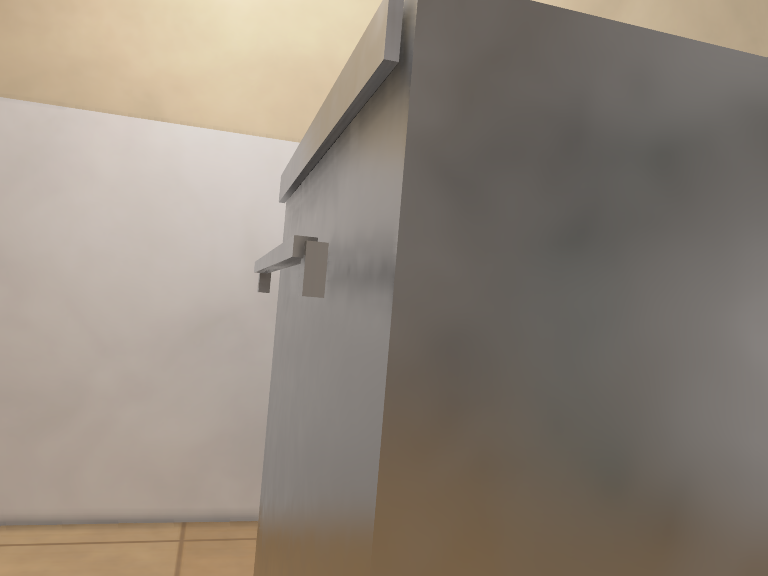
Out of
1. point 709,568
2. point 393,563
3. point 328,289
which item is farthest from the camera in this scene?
point 328,289

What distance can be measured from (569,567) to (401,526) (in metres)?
0.148

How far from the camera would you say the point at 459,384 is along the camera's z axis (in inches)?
17.76

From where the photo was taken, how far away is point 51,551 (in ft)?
4.243

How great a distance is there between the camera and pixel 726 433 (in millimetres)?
518

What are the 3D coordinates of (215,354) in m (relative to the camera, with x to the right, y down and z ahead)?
(-0.432, 0.170, 1.534)

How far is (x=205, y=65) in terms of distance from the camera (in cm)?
153.3

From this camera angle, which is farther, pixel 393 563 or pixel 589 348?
pixel 589 348

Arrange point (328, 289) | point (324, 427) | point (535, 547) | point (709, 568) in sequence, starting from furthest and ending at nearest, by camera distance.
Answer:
point (328, 289)
point (324, 427)
point (709, 568)
point (535, 547)

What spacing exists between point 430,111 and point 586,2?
1.683 meters

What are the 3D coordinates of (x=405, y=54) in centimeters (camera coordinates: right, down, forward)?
(1.7, -18.0, 46.1)

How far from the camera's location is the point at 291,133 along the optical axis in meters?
1.592

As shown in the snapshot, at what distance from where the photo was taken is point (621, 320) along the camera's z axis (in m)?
0.490

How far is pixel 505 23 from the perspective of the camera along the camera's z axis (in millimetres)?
462

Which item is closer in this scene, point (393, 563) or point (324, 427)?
point (393, 563)

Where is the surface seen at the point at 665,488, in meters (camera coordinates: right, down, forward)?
(0.236, 0.168, 0.501)

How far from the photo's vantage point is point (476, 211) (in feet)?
1.492

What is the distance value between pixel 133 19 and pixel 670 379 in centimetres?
150.5

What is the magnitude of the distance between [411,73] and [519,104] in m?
0.089

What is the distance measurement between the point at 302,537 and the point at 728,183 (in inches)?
23.06

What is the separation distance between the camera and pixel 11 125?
4.625ft

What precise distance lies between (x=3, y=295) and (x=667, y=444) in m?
1.451

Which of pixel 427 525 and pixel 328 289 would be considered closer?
pixel 427 525
